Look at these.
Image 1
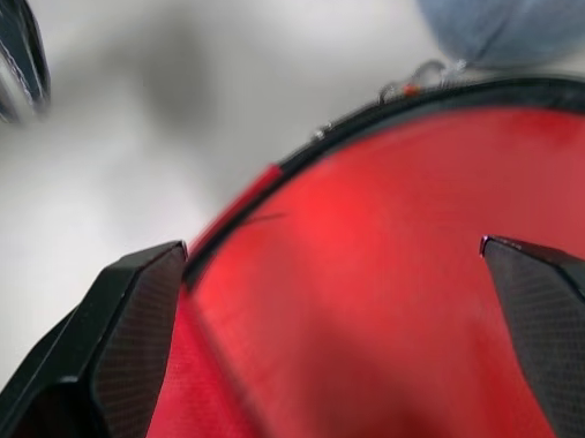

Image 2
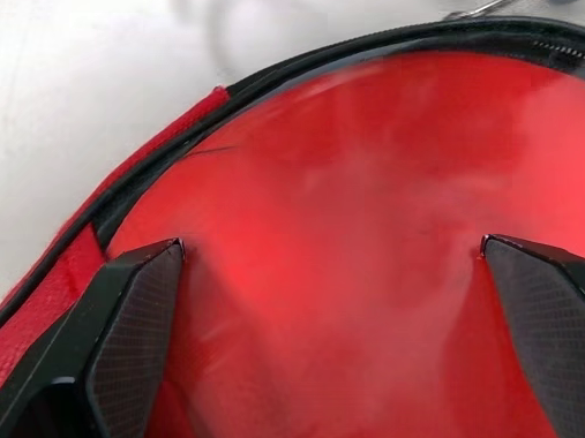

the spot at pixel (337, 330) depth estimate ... 0.096 m
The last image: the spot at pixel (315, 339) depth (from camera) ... 0.095 m
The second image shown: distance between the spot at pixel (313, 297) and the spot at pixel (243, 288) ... 0.015 m
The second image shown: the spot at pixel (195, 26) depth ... 0.144 m
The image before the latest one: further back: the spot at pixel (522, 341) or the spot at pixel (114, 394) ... the spot at pixel (522, 341)
